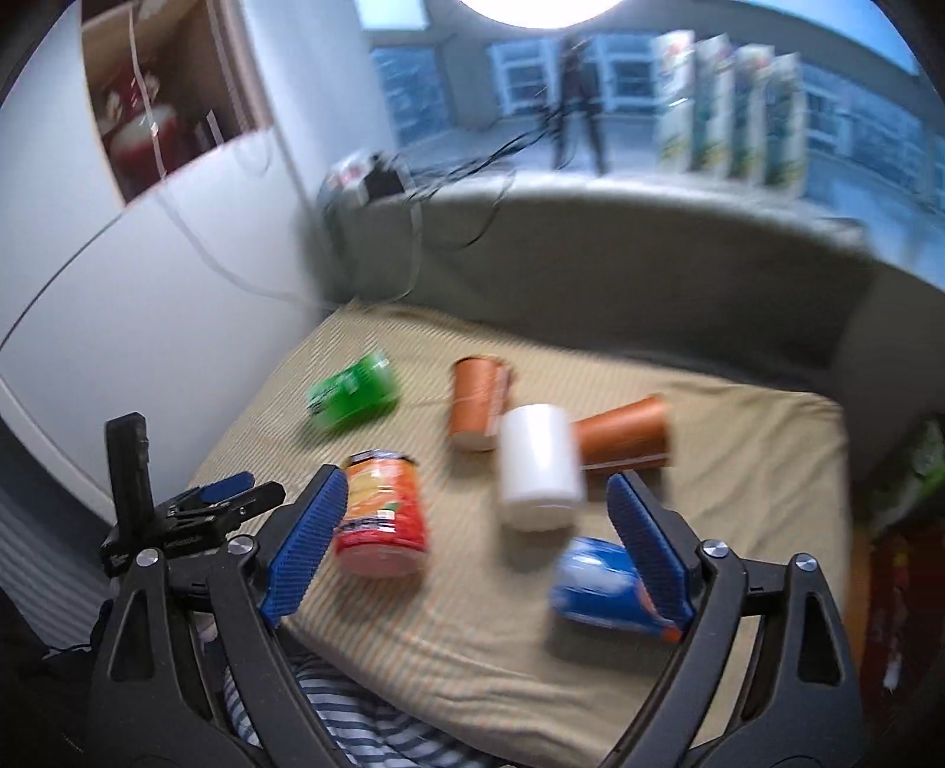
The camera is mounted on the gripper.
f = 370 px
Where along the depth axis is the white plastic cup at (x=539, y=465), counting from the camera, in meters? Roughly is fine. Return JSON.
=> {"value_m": 0.28}
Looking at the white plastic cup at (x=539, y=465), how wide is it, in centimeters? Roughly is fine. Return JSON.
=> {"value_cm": 7}
